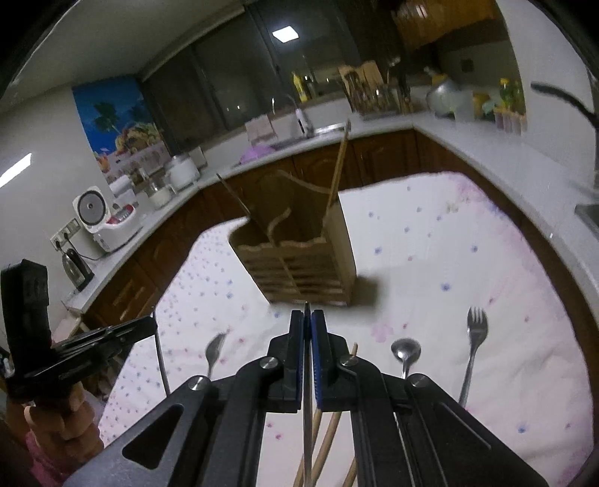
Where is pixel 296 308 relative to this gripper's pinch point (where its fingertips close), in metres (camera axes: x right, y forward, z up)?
(-0.013, 0.217, -0.042)

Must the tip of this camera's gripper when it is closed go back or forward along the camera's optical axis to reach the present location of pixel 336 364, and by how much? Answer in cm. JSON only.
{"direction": "back", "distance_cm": 4.9}

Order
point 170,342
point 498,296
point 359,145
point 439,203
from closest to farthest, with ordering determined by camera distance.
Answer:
point 498,296
point 170,342
point 439,203
point 359,145

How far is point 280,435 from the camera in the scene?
0.199 metres

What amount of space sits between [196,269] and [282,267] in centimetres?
35.5

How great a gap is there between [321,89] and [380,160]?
903mm

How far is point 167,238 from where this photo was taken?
1.176 m

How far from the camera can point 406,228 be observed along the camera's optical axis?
0.403 m

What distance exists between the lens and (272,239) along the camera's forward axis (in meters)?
0.279

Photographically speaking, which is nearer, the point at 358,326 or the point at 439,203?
the point at 358,326

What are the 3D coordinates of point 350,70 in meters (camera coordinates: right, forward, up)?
(0.303, 1.125, 1.219)

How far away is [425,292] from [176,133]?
8.347ft

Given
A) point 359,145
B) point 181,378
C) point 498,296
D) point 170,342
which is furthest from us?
point 359,145

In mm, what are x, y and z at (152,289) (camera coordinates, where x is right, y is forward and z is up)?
(-809, 1031, -170)

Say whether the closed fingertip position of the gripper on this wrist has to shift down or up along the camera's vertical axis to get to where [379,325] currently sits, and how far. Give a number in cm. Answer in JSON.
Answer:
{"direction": "down", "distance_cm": 5.0}

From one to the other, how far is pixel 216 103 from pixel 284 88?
0.666m

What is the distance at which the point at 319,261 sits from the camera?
0.915 feet

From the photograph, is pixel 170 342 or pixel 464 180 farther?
pixel 464 180

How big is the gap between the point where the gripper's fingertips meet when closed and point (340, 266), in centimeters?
16.1

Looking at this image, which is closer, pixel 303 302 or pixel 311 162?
pixel 303 302

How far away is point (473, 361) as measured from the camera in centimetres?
18.4

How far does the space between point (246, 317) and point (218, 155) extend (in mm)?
1914

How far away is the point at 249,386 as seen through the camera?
0.066 m

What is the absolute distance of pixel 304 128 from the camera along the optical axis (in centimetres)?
146.6

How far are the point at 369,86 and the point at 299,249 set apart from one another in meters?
1.492

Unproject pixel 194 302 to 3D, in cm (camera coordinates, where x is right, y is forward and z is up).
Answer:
(-23.3, 44.7, -9.6)

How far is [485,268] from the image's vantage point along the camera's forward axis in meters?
0.264
